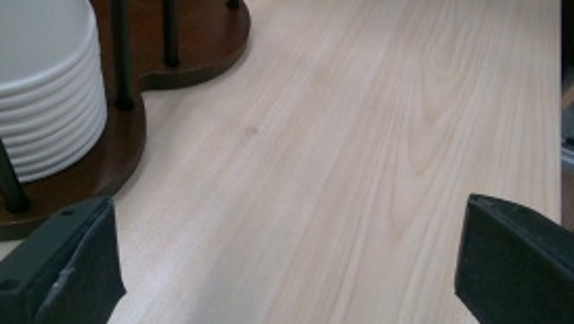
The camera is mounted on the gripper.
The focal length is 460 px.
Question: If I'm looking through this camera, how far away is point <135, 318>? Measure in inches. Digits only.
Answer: 5.9

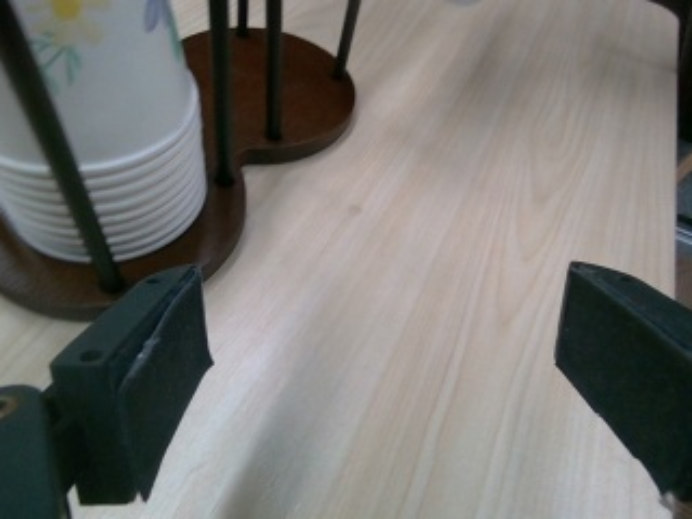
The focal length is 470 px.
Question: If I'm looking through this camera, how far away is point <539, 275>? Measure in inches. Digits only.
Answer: 8.3

